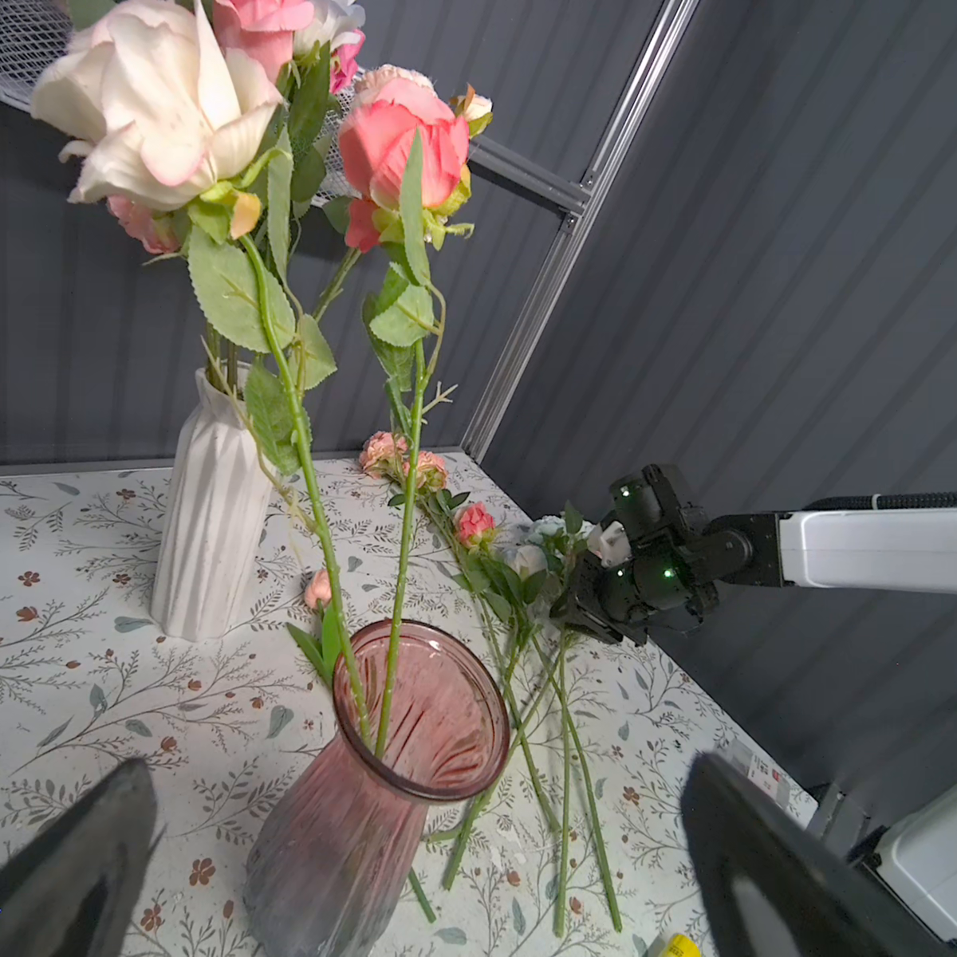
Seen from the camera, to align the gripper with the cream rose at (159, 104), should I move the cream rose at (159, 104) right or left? Right.
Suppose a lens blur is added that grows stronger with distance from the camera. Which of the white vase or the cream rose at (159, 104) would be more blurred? The white vase.
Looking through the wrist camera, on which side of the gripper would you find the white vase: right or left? Left.
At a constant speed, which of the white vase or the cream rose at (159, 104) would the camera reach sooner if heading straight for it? The cream rose.
